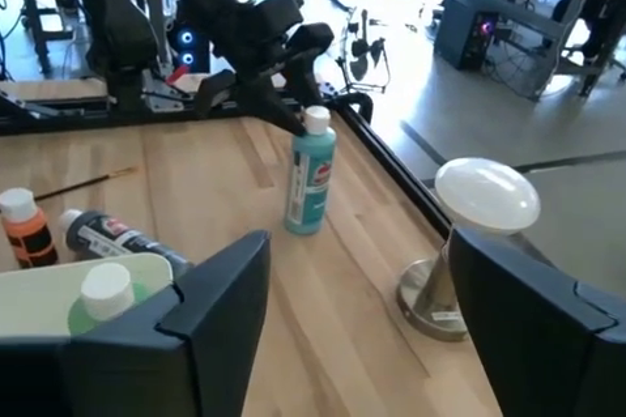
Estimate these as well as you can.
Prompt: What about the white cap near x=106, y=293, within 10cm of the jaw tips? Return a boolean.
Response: False

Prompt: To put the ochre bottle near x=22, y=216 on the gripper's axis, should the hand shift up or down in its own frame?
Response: Down

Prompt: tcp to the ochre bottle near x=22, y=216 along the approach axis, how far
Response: Approximately 10in

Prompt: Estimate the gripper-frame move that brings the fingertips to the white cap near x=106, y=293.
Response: Left by 5in, then down by 4in, then forward by 4in

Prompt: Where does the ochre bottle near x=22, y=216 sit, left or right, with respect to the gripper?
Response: Left

